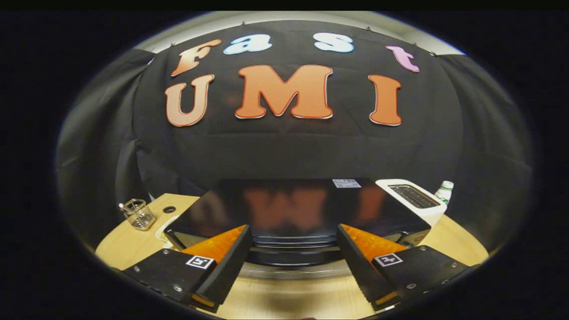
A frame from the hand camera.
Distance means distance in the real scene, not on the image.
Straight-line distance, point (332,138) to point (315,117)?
About 12.7 centimetres

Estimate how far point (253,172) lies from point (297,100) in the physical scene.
About 41.8 centimetres

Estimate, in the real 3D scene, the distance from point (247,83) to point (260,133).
About 28.1 centimetres

